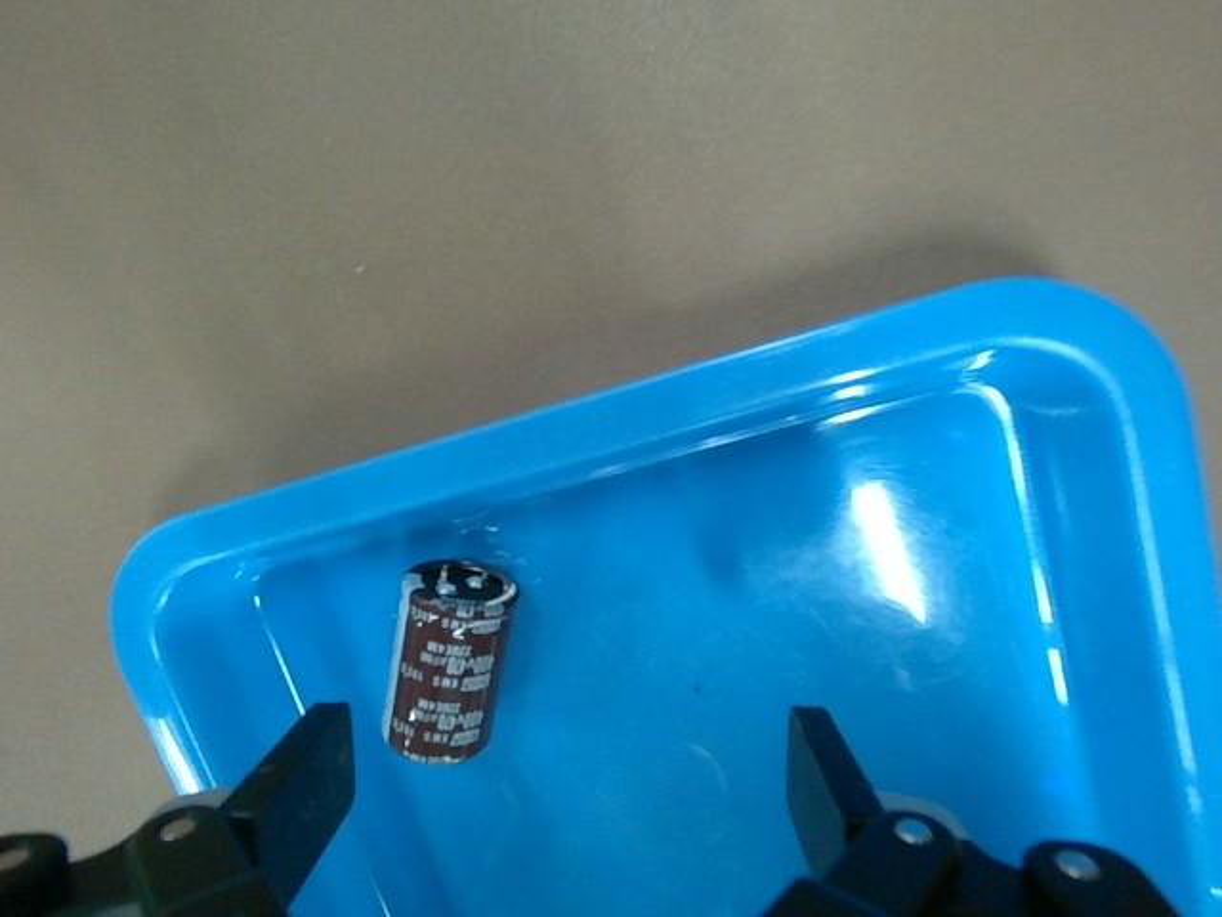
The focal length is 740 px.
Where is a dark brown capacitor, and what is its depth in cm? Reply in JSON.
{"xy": [455, 606], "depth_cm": 17.8}
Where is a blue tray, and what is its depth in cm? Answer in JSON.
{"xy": [919, 516], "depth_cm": 18.6}
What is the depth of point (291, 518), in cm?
17.6
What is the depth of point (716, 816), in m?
0.21
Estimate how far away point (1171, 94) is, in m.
0.16
